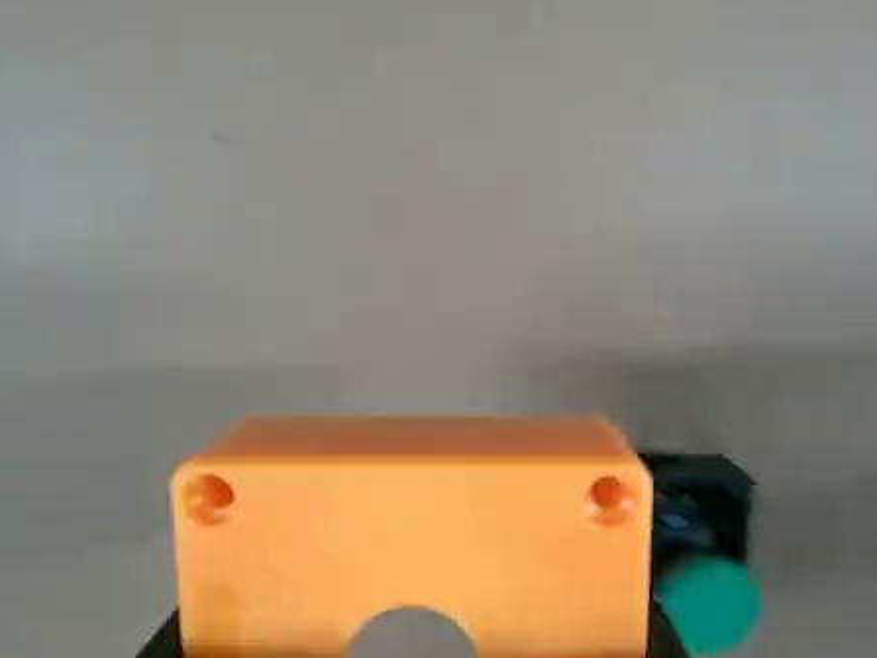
(1) For this image, determine the depth of the matte orange box at x=416, y=566. Round it. Write numbers in words.
Solution: twelve centimetres
